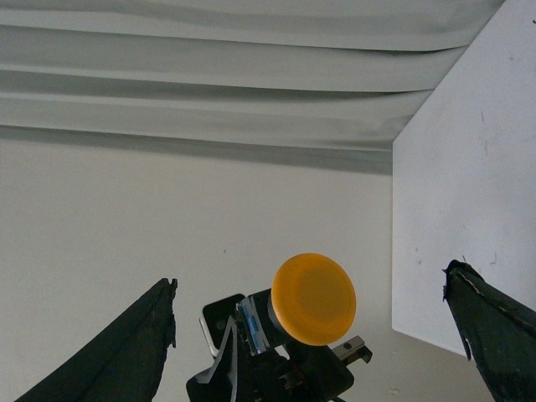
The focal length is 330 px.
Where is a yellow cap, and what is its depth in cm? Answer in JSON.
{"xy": [313, 293], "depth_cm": 14.1}
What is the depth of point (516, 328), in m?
0.074
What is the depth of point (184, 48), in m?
0.533
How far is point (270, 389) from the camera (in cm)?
20.8
